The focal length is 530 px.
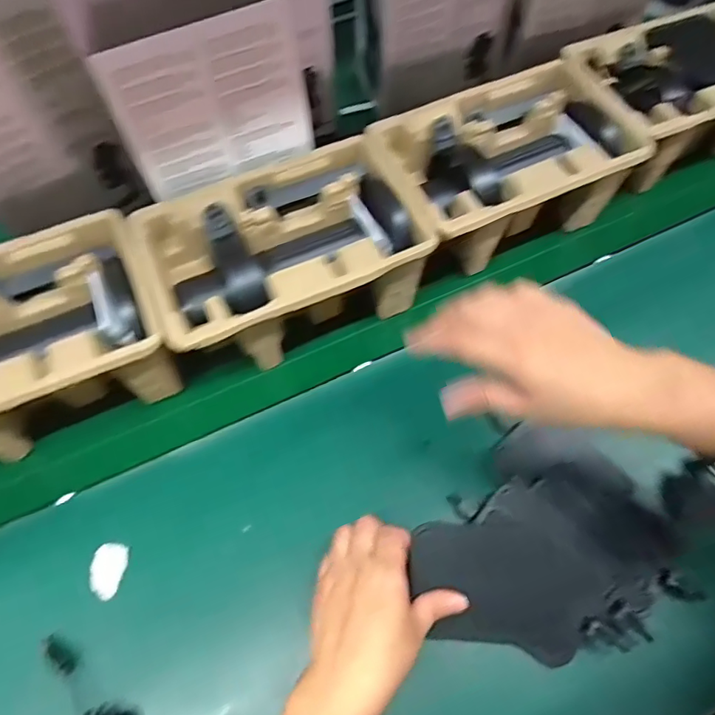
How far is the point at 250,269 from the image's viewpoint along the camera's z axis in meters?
0.428

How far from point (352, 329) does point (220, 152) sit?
20.7 cm

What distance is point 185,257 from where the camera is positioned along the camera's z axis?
0.472 meters

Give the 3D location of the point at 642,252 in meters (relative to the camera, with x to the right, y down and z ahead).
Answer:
(0.565, -0.207, 1.045)

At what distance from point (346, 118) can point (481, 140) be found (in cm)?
24.1

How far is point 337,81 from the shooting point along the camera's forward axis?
28.37 inches

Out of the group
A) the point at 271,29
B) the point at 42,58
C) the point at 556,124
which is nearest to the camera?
the point at 271,29

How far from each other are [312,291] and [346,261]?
0.041m

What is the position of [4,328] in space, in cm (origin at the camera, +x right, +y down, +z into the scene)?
(-28.4, -2.3, 42.4)

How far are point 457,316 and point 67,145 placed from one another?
0.406 metres

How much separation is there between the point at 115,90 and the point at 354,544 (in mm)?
369

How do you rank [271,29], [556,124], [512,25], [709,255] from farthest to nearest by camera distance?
1. [709,255]
2. [512,25]
3. [556,124]
4. [271,29]

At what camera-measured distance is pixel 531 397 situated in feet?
1.052

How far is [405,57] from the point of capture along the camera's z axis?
0.569m

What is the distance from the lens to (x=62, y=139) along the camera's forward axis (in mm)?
487

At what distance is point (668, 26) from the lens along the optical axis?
0.590 metres

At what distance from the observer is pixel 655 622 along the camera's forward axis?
39.6 cm

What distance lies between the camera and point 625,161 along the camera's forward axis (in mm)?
482

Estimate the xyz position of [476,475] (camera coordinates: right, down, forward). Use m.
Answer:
(0.100, 0.099, 0.444)

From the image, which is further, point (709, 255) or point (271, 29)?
point (709, 255)

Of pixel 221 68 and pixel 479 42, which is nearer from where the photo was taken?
pixel 221 68

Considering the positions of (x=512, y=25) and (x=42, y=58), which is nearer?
(x=42, y=58)

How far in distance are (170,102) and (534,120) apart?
0.348 m
